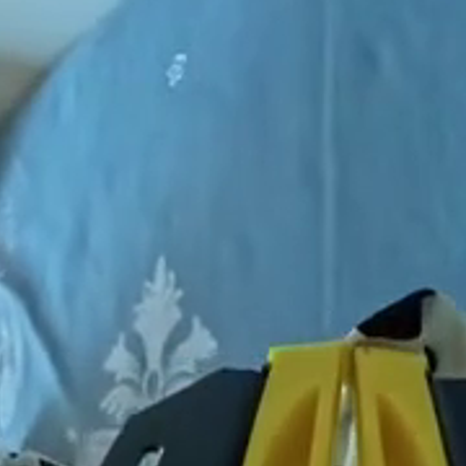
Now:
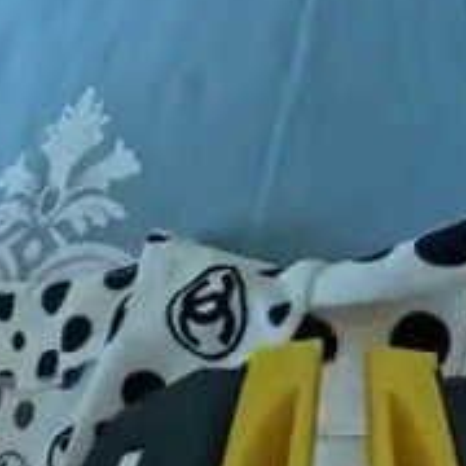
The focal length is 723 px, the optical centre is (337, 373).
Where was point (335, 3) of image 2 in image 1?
[350, 132]
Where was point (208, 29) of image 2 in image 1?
[244, 181]
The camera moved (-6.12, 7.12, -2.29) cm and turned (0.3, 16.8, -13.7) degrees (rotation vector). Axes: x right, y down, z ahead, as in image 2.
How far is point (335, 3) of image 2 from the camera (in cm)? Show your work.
Match in image 1: (350, 132)
Lens distortion: too large to triangulate
Estimated depth ≈ 34.4 cm
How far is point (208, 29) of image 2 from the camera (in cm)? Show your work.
Match in image 1: (244, 181)
Lens distortion: too large to triangulate
Estimated depth ≈ 38.7 cm
